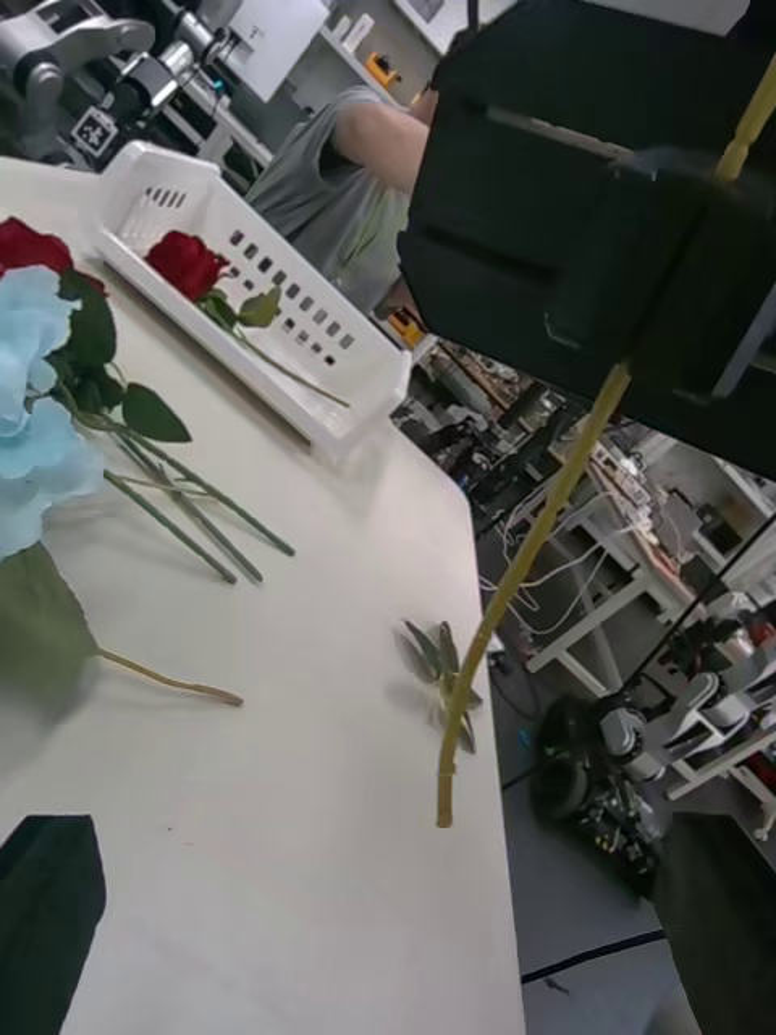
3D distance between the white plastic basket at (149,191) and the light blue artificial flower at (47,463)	0.558 m
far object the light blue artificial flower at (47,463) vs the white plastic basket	The white plastic basket
